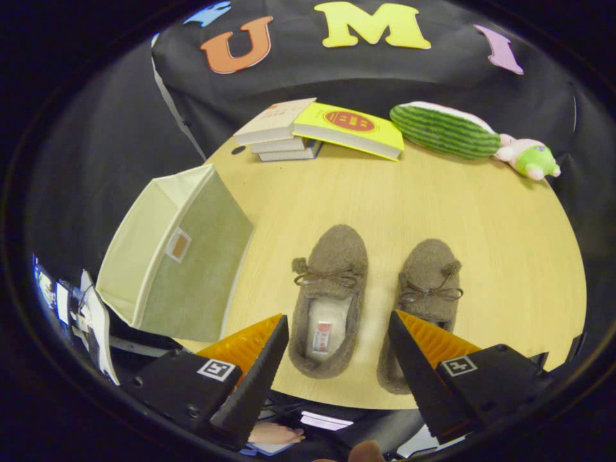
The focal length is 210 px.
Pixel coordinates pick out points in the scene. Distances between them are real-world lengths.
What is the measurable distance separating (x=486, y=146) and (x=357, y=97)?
487 millimetres

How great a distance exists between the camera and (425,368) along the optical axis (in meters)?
0.064

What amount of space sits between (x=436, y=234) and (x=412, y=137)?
0.335m

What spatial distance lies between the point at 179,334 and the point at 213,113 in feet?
3.259

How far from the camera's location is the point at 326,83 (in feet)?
1.876

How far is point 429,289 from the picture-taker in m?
0.189

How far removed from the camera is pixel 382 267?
303mm

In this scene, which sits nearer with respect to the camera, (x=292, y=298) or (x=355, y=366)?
(x=355, y=366)

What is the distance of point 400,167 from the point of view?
1.443 feet

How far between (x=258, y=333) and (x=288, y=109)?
0.674 metres

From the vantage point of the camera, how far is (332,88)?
0.586 meters

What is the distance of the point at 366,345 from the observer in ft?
0.770

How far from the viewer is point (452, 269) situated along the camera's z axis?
0.624 feet

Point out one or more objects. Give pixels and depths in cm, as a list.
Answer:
- pale green fabric storage box (177, 253): 23.3 cm
- wooden table (496, 219): 28.9 cm
- yellow book (351, 128): 44.9 cm
- watermelon-striped plush (443, 132): 36.7 cm

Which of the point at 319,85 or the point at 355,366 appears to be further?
the point at 319,85

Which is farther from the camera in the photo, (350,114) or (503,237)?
(350,114)

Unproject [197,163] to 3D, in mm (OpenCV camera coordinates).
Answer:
(-607, -419, 977)

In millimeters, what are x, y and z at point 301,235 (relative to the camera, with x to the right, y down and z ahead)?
(-12, 10, 382)
